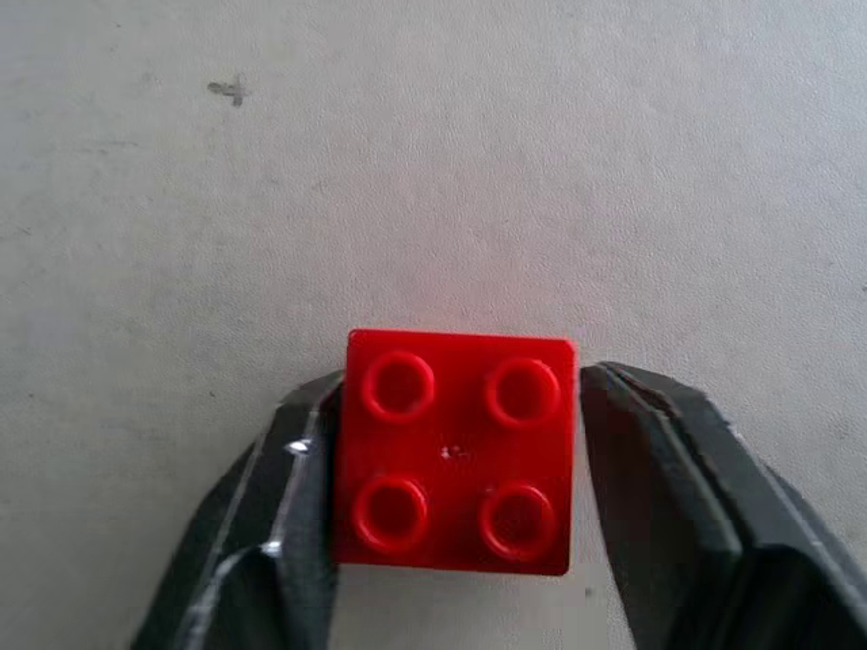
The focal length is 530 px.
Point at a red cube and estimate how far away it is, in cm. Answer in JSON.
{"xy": [453, 463], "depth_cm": 7.5}
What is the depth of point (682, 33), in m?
0.12
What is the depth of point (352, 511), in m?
0.08
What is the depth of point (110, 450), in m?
0.11
